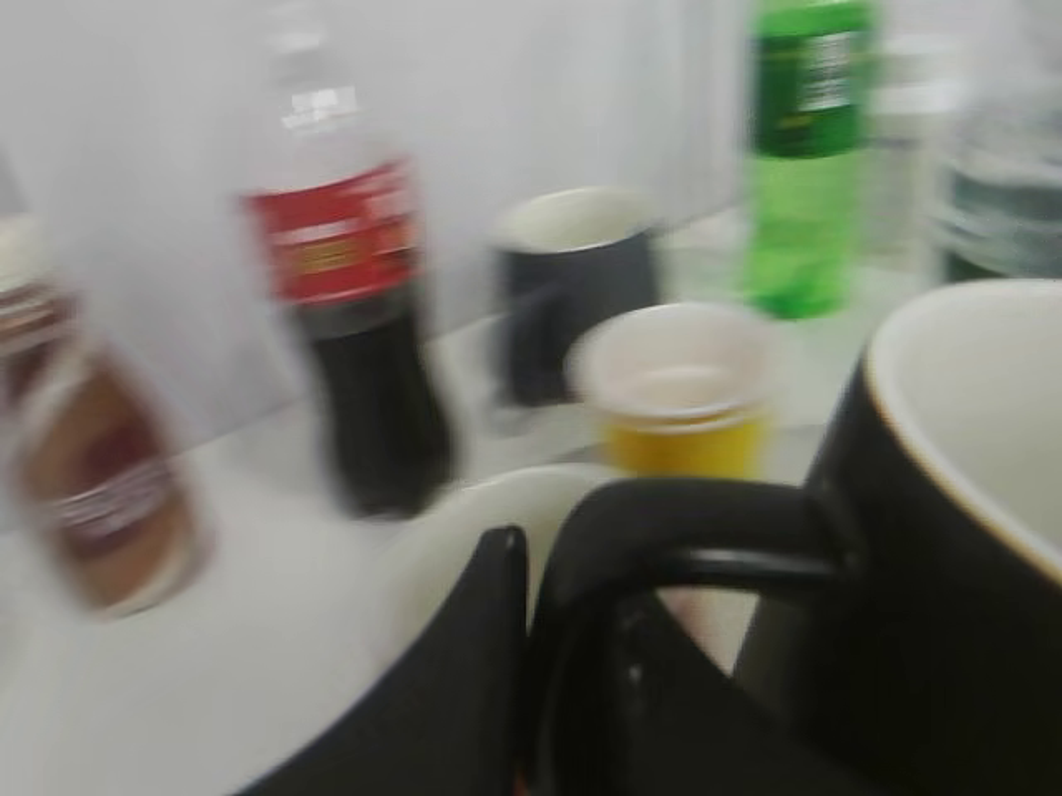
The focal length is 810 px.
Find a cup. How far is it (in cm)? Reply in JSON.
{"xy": [676, 377], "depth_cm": 32.3}
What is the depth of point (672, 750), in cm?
6.6
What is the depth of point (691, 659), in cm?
8.2
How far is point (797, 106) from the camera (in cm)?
38.7
